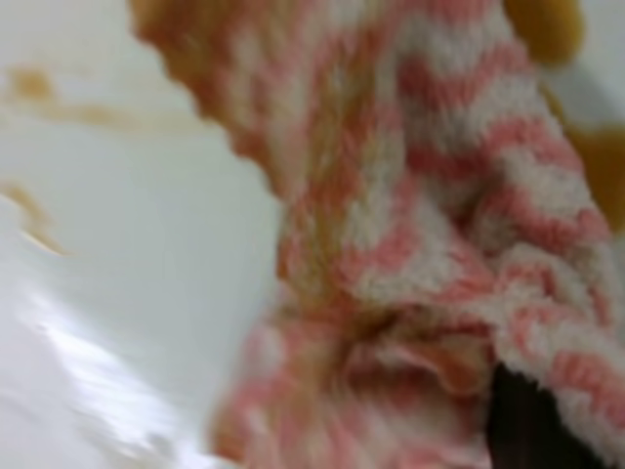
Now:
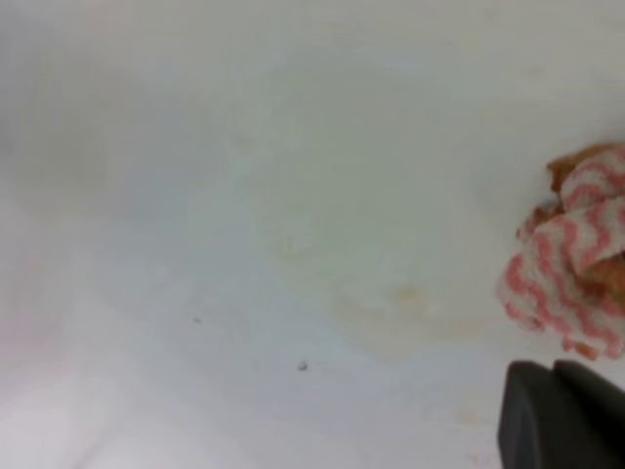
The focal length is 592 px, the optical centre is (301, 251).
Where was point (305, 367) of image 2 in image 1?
out of view
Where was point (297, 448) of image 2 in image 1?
out of view
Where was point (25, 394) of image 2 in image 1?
out of view
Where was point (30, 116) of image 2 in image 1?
out of view
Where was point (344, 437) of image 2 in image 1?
out of view
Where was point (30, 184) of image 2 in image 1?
out of view
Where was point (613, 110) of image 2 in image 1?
out of view
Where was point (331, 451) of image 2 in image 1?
out of view
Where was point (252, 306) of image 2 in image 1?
out of view
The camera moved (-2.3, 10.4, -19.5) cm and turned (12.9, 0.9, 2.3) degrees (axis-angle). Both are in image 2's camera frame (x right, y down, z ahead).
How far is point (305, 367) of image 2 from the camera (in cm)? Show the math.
Match in image 1: out of view, so can't triangulate
Depth by eye ≈ 39.3 cm
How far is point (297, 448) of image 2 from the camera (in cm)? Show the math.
Match in image 1: out of view, so can't triangulate
Depth by eye ≈ 39.0 cm
